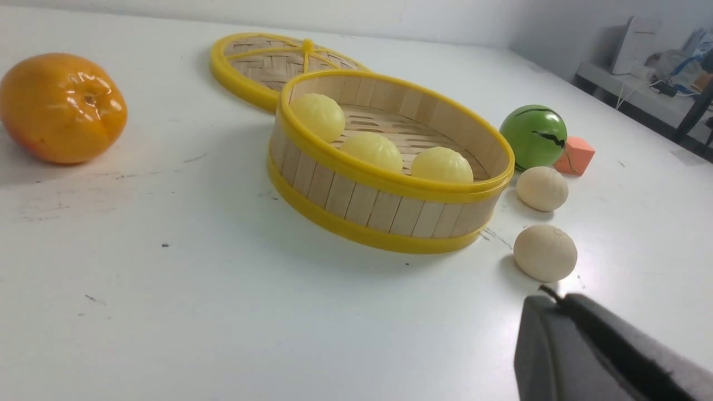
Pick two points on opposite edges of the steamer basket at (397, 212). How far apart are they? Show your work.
Real size ≈ 19.9 cm
Edges: (274, 126), (497, 200)
Size in pixels = √((497 - 274)² + (200 - 126)²) = 235 px
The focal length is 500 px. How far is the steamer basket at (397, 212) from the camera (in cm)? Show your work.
Depth = focal length · real size / size in pixels = 500 · 19.9 / 235 = 42.3 cm
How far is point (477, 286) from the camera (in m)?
0.40
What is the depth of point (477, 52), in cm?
102.6
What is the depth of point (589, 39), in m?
1.27
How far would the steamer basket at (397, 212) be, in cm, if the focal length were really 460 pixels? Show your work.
Depth = focal length · real size / size in pixels = 460 · 19.9 / 235 = 39.0 cm
